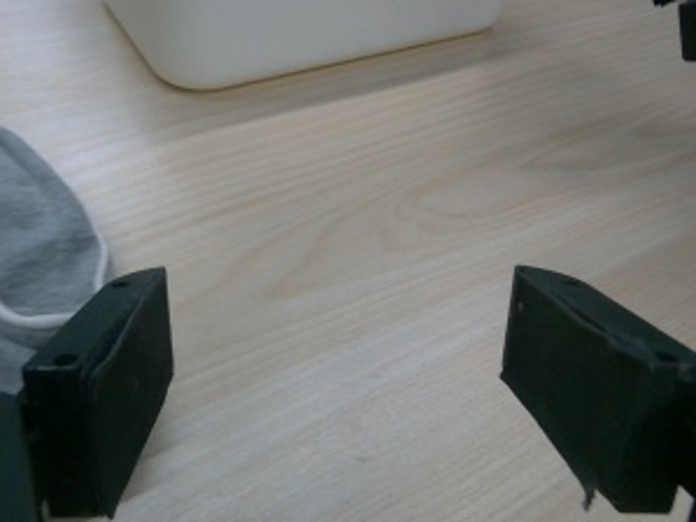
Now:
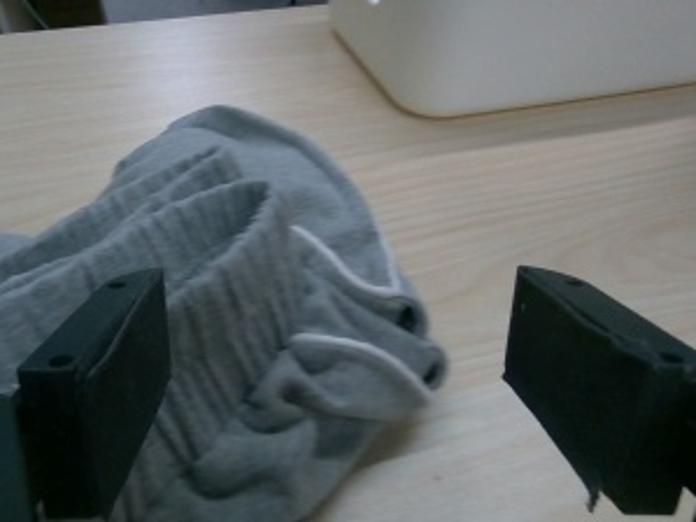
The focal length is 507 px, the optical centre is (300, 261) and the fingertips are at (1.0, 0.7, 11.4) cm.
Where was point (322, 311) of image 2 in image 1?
out of view
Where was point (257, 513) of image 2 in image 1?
out of view
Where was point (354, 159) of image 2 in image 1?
[108, 147]
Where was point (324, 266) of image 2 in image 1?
out of view
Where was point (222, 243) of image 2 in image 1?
out of view
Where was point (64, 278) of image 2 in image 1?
out of view
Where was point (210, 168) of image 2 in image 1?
out of view
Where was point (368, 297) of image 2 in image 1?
[22, 331]
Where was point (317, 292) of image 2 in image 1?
out of view
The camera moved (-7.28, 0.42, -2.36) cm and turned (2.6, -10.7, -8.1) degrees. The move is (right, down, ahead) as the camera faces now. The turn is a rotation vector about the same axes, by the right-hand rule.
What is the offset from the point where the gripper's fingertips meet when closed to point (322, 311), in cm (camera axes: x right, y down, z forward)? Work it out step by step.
Same point in image 1: out of view, so can't triangulate
Estimated depth ~ 16.2 cm
Right of the camera = (x - centre x) * depth / focal length = (322 - 300) * 16.2 / 507 = 0.7 cm
Down from the camera = (y - centre y) * depth / focal length = (311 - 261) * 16.2 / 507 = 1.6 cm
From the fingertips = (right, down, depth) - fingertips = (0.7, 1.6, 16.2) - (1.0, 0.7, 11.4) = (-0.3, 0.9, 4.8) cm
If I closed now, would that point be between the fingertips? no
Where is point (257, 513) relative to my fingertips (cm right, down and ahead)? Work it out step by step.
Same point in image 1: out of view, so can't triangulate
Estimated depth ~ 14.0 cm
Right of the camera = (x - centre x) * depth / focal length = (257 - 300) * 14.0 / 507 = -1.2 cm
Down from the camera = (y - centre y) * depth / focal length = (513 - 261) * 14.0 / 507 = 7.0 cm
From the fingertips = (right, down, depth) - fingertips = (-1.2, 7.0, 14.0) - (1.0, 0.7, 11.4) = (-2.2, 6.3, 2.6) cm
If I closed now, would that point be between the fingertips? no
